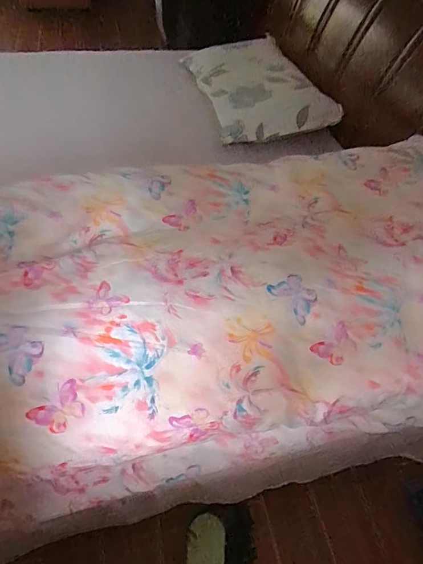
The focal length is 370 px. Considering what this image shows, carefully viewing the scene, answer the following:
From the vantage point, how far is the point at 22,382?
494 mm

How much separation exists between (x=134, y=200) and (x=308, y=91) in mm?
828

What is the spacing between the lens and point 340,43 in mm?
1271

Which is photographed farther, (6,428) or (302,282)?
(302,282)

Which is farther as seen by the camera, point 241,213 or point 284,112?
point 284,112

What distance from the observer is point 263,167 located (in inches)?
30.29

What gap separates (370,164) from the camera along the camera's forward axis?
764mm

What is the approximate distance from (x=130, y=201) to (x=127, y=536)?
0.864 m

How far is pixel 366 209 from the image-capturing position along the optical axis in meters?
0.710

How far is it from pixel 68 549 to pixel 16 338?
73.2cm

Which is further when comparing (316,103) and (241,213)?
(316,103)

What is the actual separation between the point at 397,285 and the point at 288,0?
4.193 ft

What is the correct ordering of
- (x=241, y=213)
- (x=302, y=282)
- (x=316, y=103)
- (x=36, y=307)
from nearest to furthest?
(x=36, y=307), (x=302, y=282), (x=241, y=213), (x=316, y=103)

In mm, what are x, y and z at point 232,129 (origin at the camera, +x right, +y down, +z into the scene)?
(67, -478, 1161)

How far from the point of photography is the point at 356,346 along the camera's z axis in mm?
578

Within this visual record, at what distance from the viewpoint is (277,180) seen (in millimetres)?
743

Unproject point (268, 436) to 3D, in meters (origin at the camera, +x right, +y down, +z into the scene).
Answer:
(0.098, 0.268, 0.643)

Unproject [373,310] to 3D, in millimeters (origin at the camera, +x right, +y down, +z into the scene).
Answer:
(261, 46, 599)

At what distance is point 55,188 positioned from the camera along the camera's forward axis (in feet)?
2.219

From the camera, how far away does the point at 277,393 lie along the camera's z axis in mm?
536

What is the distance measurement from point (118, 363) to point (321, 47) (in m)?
1.357

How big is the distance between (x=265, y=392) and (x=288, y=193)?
392mm

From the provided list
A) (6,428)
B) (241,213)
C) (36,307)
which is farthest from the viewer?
(241,213)
